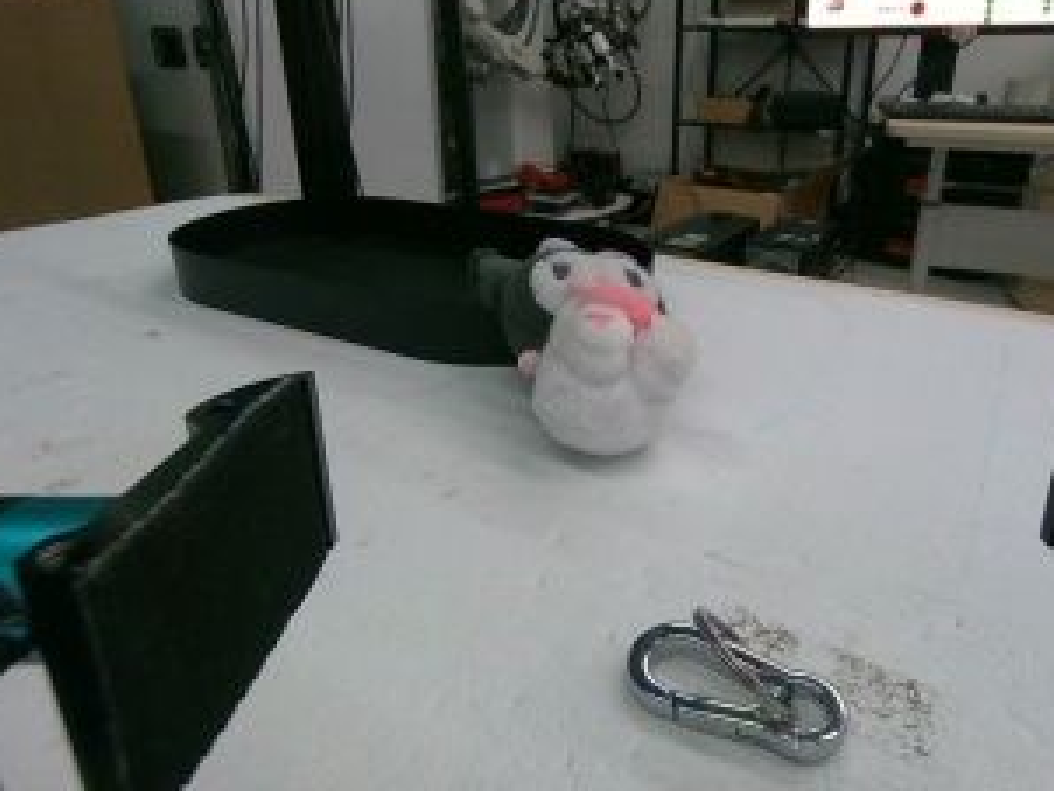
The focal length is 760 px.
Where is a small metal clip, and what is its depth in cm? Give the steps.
Position in the image: (779, 722)
Edge pixels: (639, 641), (840, 741)
Size in the image = sqrt((840 - 639)**2 + (741 - 641)**2) = 225 px
Real size ~ 4.8 cm
Depth = focal length * real size / size in the image = 760 * 4.8 / 225 = 16.2 cm
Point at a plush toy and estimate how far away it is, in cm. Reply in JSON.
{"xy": [597, 344], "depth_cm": 23.4}
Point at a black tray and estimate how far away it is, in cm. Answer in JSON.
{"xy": [390, 264], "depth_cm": 48.3}
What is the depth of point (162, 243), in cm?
53.6
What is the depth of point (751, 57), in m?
3.166
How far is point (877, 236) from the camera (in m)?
2.796
